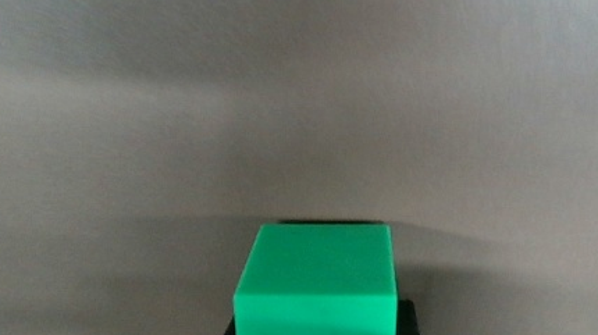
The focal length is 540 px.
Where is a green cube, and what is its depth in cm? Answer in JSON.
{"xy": [316, 298], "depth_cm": 11.2}
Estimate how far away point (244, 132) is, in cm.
14.0
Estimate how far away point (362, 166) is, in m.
0.141
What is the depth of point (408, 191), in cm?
14.3
